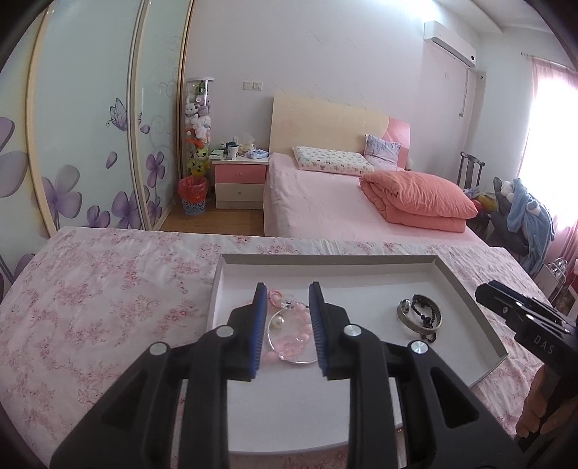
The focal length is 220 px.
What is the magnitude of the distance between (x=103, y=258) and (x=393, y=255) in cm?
43.5

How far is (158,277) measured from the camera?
0.247 metres

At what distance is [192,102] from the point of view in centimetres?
152.1

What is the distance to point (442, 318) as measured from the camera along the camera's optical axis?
232 mm

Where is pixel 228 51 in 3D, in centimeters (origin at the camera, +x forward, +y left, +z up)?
(144.6, 54.1, 168.4)

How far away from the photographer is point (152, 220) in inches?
57.41

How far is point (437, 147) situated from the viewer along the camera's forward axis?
215.3 cm

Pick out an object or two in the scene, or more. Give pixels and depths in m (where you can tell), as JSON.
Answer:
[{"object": "thin silver bangle", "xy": [300, 362]}, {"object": "pearl pendant", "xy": [277, 322], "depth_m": 0.212}, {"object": "white tray", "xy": [325, 259], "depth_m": 0.276}, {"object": "pink bead bracelet", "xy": [289, 341]}]

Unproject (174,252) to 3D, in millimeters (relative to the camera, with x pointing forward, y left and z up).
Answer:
(293, 166, -25)

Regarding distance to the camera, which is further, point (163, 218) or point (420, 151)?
point (420, 151)

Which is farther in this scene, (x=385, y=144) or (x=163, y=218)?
(x=385, y=144)

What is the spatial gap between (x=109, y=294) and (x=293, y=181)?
1351 millimetres

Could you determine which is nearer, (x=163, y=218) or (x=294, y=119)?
(x=163, y=218)

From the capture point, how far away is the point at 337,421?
0.133 m

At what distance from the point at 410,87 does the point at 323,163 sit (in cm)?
150.4

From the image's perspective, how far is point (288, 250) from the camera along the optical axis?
33.0cm

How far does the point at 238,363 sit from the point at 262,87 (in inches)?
85.17

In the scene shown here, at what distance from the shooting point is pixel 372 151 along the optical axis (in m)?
1.958
